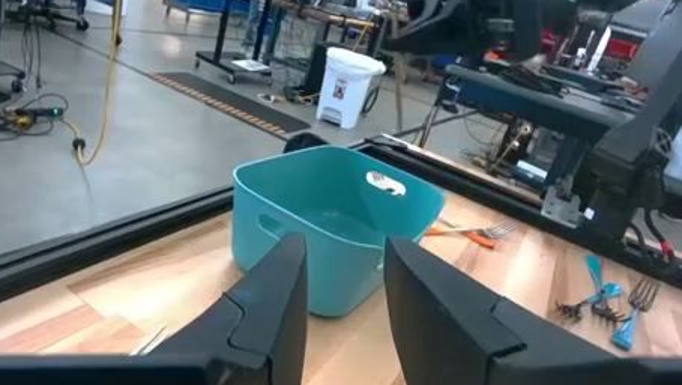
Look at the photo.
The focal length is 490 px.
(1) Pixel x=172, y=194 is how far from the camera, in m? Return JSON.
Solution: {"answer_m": 2.435}
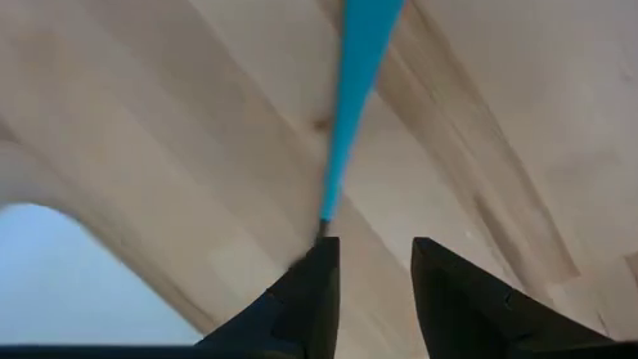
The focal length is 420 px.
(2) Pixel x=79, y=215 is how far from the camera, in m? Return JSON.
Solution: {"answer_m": 0.177}
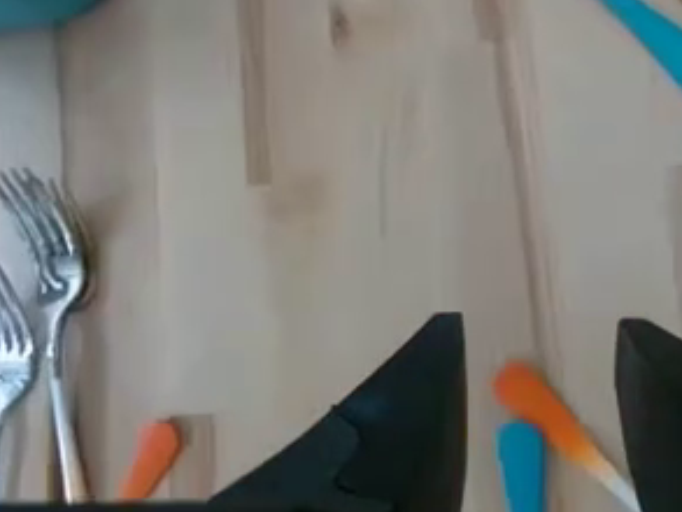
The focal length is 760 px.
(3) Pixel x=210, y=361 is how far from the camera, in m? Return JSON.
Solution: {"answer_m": 0.344}
